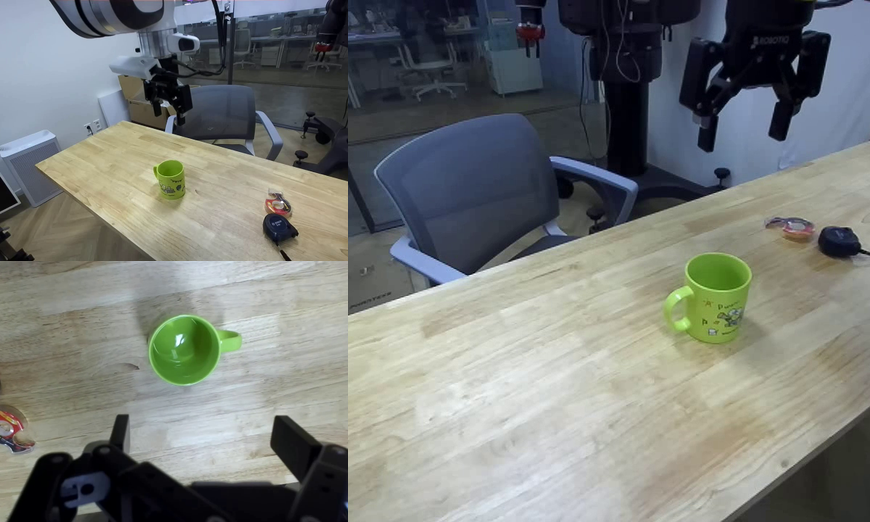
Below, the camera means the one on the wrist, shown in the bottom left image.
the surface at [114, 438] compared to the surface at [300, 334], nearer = The surface at [114, 438].
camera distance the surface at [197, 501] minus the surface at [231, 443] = -40.7 cm.
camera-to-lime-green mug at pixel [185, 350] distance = 40.3 cm.
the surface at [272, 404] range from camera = 46.2 cm.
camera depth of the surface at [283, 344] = 42.4 cm.
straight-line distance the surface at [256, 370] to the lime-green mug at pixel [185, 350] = 12.0 cm.
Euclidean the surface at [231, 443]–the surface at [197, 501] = 42.3 cm.
